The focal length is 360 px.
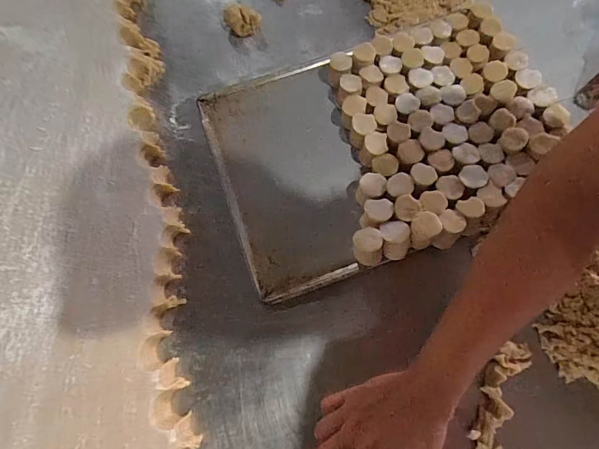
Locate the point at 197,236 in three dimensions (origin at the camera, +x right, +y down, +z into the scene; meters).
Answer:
(-0.136, 0.016, 0.489)

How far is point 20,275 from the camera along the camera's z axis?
1.406 feet

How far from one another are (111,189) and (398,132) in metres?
0.38

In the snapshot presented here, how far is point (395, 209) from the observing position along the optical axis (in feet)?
1.46

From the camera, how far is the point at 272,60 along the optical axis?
1.881 ft

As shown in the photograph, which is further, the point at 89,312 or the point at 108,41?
the point at 108,41

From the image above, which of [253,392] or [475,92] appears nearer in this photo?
[253,392]

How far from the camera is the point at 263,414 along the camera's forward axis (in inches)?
16.29

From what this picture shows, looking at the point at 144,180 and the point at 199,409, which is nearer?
the point at 199,409

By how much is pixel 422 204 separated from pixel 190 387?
350mm

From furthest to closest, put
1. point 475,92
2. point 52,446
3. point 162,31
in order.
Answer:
1. point 162,31
2. point 475,92
3. point 52,446

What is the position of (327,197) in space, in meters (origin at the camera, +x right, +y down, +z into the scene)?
(0.038, -0.036, 0.495)

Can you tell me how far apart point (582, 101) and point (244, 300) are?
5.815 feet

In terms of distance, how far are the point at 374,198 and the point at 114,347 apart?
0.35 metres

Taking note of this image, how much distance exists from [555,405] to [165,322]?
571 mm

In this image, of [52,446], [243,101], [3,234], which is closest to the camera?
[52,446]

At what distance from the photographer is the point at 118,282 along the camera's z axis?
0.43m

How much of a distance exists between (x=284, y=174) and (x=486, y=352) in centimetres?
32.6

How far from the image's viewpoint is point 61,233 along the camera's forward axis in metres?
0.44

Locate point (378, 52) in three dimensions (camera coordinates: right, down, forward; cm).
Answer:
(11.1, -24.3, 51.6)

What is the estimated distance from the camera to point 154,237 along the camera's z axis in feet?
1.47

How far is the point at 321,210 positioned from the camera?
490 millimetres

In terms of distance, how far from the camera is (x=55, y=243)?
0.44 m
